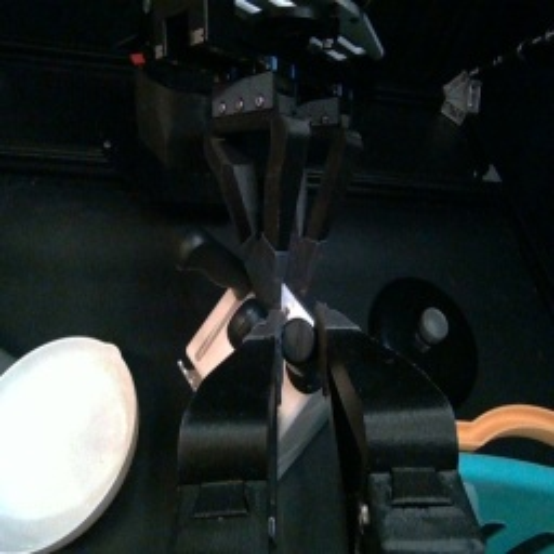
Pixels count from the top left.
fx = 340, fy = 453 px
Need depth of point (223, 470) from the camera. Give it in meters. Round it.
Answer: roughly 0.07 m
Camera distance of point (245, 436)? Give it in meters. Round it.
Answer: roughly 0.07 m
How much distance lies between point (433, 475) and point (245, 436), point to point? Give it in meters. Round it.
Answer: roughly 0.04 m
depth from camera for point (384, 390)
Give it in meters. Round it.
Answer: roughly 0.08 m
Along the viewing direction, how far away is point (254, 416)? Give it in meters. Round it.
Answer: roughly 0.08 m
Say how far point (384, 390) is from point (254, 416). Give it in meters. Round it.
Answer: roughly 0.03 m
